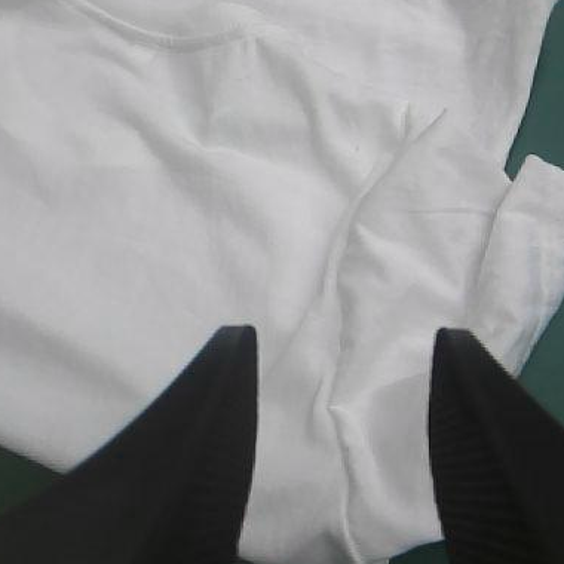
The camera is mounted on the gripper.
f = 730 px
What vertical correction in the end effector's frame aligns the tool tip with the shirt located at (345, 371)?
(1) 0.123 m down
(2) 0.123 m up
1
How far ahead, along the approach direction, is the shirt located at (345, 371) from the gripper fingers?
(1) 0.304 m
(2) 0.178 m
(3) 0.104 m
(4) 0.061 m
2
